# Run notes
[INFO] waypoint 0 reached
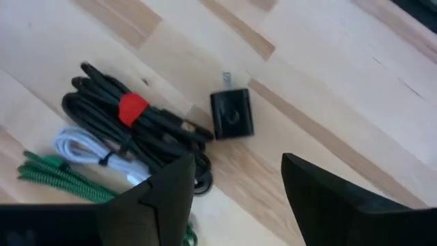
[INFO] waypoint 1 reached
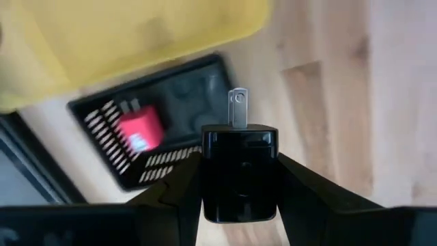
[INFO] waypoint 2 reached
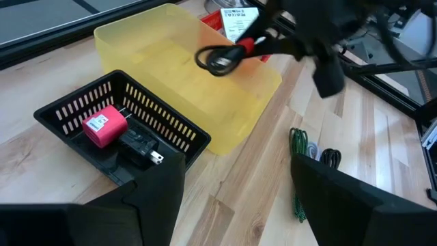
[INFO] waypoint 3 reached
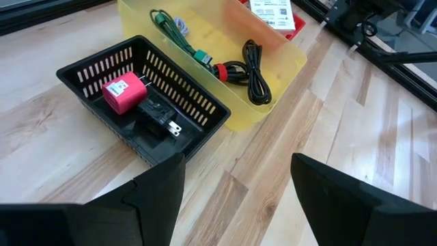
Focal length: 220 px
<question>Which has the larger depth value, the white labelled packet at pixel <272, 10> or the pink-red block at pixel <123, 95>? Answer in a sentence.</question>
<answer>Of the white labelled packet at pixel <272, 10> and the pink-red block at pixel <123, 95>, the one farther from the camera is the white labelled packet.</answer>
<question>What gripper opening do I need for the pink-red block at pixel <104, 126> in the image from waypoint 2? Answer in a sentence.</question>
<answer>The physical width of the pink-red block at pixel <104, 126> in the image from waypoint 2 comes out to 4.6 cm.</answer>
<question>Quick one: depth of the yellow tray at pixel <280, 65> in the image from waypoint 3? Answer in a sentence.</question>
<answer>The camera is separated from the yellow tray at pixel <280, 65> in the image from waypoint 3 by 40.7 cm.</answer>
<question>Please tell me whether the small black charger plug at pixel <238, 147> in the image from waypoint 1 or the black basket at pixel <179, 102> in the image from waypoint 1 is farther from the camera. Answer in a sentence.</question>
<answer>Looking at the small black charger plug at pixel <238, 147> in the image from waypoint 1 and the black basket at pixel <179, 102> in the image from waypoint 1, the one further back is the black basket.</answer>
